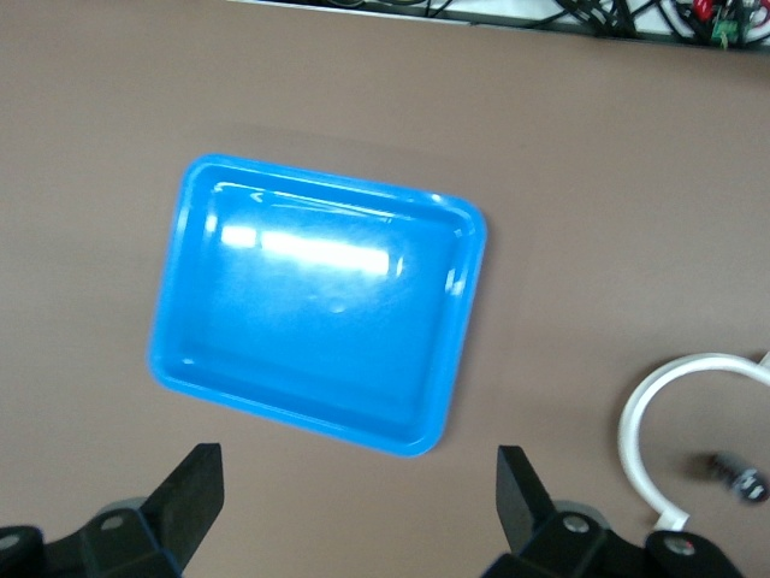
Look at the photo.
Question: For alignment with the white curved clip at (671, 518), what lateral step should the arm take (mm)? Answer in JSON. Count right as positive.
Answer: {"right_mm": 276}

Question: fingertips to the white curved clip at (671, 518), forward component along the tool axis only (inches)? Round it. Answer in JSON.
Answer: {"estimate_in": 10}

